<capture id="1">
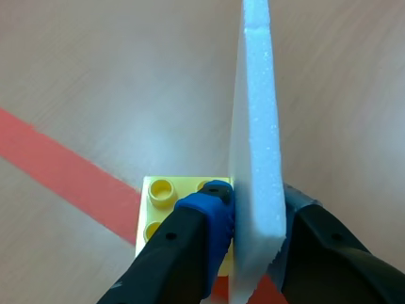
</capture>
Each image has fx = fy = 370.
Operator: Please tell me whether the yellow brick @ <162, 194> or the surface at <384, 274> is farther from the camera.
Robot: The yellow brick @ <162, 194>, I'd say.
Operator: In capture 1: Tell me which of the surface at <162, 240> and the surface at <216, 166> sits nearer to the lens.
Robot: The nearer one is the surface at <162, 240>.
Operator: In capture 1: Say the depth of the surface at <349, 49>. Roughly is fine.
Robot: It's 190 mm away.
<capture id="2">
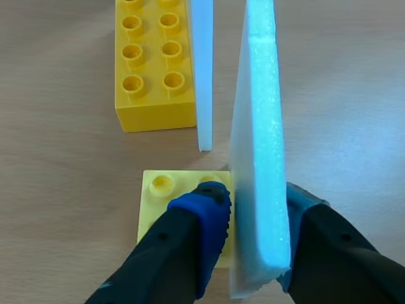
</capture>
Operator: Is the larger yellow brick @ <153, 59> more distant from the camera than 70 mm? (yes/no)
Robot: yes
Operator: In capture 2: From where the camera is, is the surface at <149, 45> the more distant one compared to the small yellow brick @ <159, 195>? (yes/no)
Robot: yes
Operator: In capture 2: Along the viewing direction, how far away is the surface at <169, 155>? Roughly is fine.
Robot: Roughly 155 mm from the viewpoint.
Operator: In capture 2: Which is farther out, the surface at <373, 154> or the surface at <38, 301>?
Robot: My answer is the surface at <373, 154>.
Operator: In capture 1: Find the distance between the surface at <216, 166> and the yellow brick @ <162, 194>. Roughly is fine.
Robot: About 31 mm, straight-line.
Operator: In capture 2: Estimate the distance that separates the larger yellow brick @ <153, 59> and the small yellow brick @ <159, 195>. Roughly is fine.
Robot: Around 57 mm, point to point.
